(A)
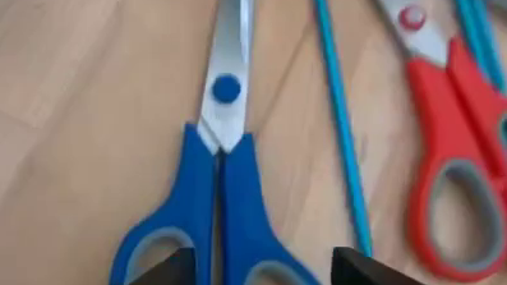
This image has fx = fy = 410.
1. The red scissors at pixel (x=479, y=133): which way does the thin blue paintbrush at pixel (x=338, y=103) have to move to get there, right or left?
Right
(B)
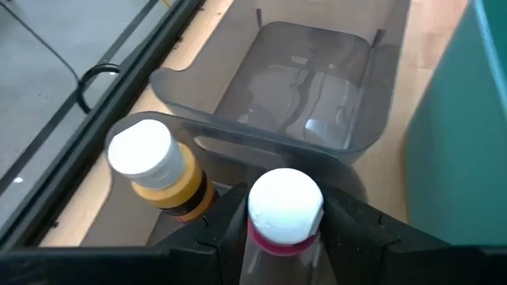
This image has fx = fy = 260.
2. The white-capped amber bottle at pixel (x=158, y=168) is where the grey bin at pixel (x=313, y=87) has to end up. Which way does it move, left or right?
Left
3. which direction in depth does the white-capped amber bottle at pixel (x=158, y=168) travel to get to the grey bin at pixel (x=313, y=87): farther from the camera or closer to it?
Farther
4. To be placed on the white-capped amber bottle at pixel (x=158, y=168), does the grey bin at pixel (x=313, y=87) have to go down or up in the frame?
Down
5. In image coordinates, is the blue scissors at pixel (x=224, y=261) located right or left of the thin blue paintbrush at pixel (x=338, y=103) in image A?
Left
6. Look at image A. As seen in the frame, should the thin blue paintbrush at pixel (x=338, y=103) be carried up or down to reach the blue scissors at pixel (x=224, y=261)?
Down
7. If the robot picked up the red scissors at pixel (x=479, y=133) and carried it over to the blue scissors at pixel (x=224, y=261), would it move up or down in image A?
Down
